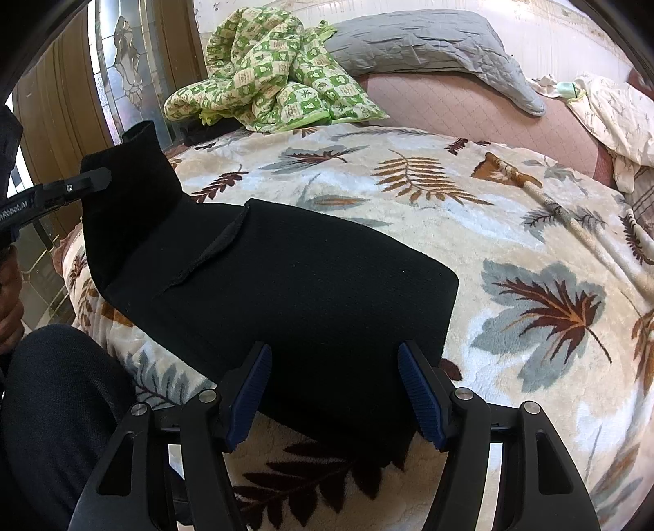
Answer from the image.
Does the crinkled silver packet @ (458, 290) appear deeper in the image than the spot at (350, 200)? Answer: This image doesn't seem to have a crinkled silver packet in it.
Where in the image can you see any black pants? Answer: (285, 286)
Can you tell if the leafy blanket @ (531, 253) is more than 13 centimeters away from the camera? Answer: Yes
